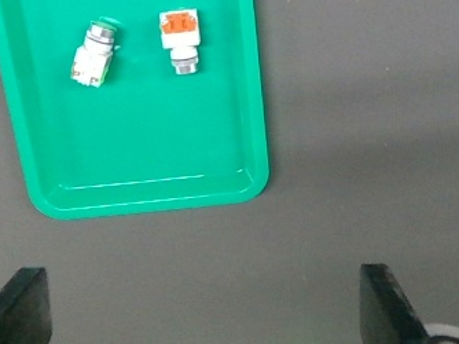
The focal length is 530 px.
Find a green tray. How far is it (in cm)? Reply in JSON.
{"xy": [155, 141], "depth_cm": 59.4}
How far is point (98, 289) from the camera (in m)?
0.64
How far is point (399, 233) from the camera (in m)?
0.63
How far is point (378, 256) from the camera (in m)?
0.64
